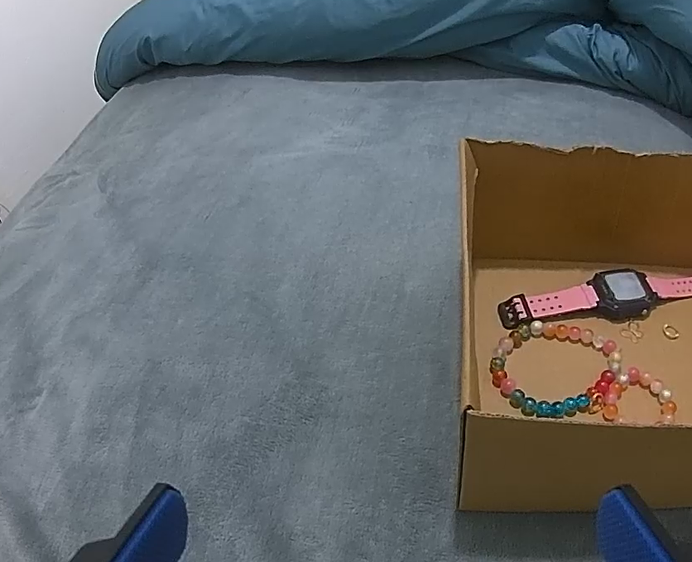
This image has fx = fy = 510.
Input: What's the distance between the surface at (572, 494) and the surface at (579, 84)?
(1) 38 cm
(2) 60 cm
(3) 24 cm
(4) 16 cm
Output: (2)
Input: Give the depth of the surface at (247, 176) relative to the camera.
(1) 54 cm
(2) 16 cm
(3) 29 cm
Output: (1)
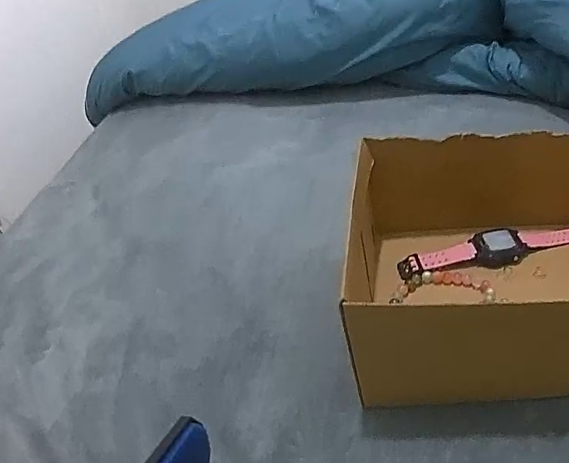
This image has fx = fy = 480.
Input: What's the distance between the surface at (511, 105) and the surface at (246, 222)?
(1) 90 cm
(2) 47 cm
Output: (2)
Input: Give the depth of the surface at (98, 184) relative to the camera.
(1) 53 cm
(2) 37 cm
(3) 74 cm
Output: (3)
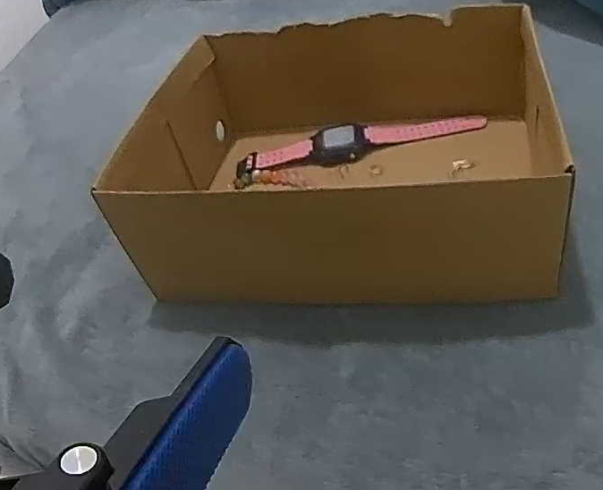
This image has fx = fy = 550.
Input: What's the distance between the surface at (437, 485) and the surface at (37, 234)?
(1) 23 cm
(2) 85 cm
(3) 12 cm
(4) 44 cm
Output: (4)
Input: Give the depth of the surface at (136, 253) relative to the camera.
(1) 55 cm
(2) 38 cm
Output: (2)
